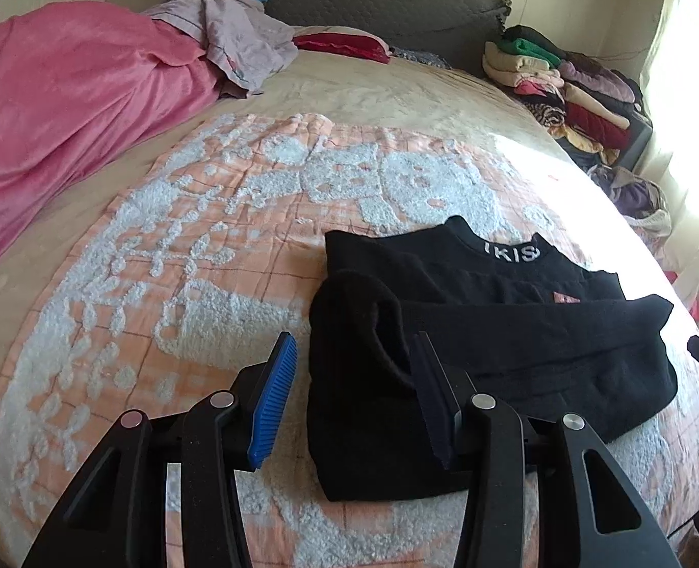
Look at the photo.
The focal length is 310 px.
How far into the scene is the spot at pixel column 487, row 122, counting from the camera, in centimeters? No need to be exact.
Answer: 76 centimeters
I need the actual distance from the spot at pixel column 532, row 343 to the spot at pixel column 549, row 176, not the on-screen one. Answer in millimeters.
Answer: 569 millimeters
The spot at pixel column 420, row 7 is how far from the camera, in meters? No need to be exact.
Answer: 1.26 meters
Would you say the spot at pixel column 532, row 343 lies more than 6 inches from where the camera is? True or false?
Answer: true
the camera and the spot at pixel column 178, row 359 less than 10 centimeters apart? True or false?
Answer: false
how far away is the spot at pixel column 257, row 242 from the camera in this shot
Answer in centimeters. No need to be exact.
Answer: 29 centimeters
